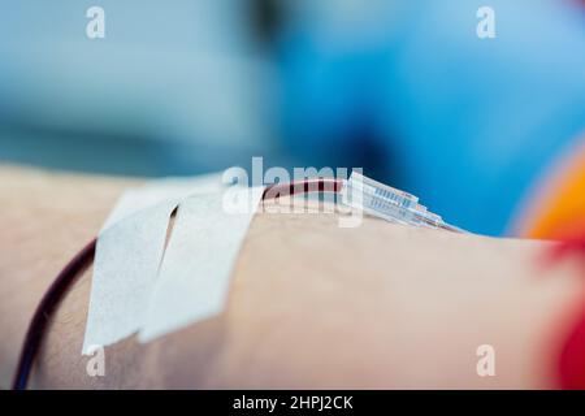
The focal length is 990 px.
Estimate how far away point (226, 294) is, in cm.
27.5
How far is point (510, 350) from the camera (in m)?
0.260
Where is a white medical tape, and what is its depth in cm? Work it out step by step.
Location: (133, 256)
Edge pixels: (87, 352), (170, 178)
Size in the image = sqrt((170 - 87)^2 + (352 - 178)^2) = 193 px
Actual size: about 6.0 cm
Depth = focal length * actual size / size in the image = 990 * 6.0 / 193 = 30.8 cm
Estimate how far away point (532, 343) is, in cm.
26.2
